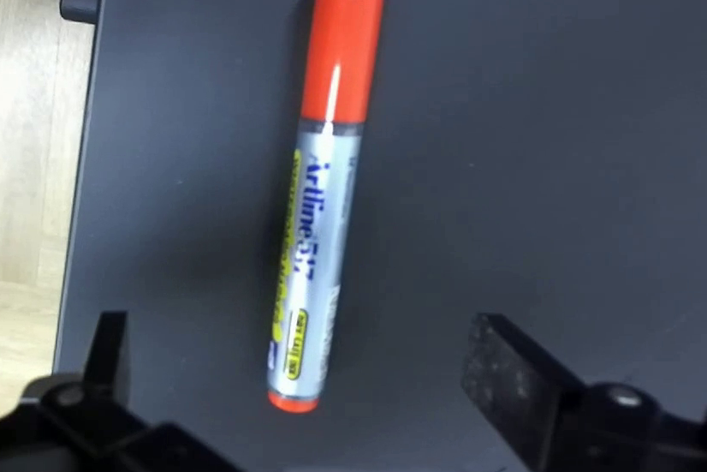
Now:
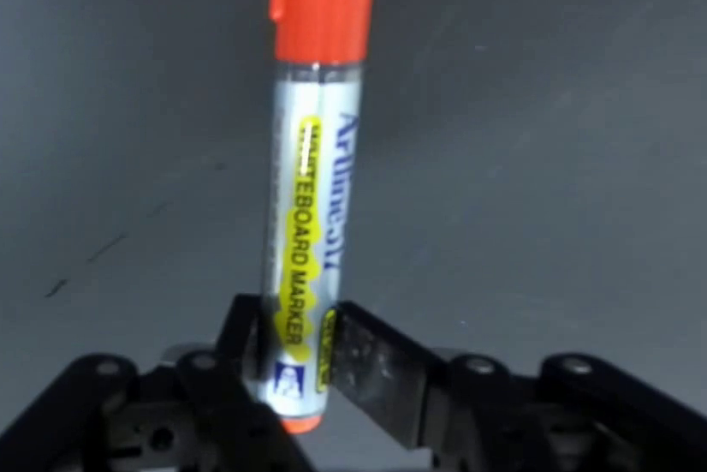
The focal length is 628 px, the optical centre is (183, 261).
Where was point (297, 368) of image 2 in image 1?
moved
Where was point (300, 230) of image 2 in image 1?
moved
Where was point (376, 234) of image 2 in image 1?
out of view
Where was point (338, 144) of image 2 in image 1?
moved
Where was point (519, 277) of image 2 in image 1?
out of view
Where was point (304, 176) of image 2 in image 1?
moved
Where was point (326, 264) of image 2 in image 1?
moved
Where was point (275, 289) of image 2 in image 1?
moved
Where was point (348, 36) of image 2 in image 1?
moved
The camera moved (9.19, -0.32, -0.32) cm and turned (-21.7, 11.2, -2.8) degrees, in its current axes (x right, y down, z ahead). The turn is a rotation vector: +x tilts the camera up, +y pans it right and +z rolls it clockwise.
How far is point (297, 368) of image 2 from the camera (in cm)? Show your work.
In image 1: it moved, so can't triangulate
Estimated depth ≈ 15.4 cm
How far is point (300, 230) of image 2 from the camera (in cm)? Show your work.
In image 1: it moved, so can't triangulate
Estimated depth ≈ 14.0 cm
